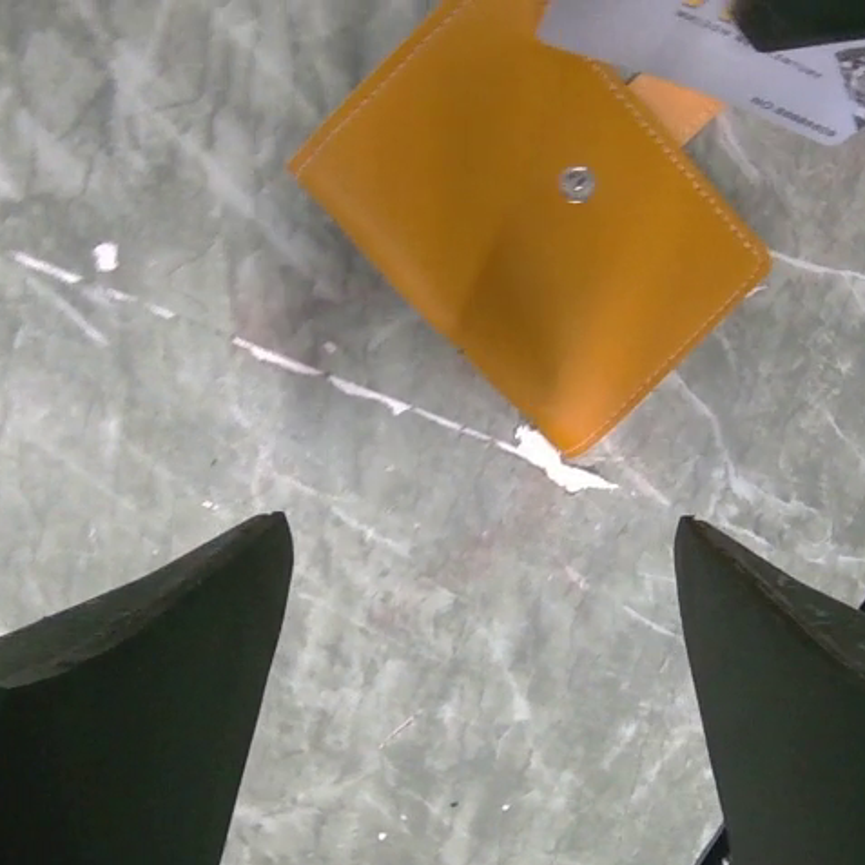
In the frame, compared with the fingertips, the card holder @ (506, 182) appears higher.
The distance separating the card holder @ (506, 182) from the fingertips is 9.1 cm.
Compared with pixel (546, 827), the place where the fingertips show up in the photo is higher.
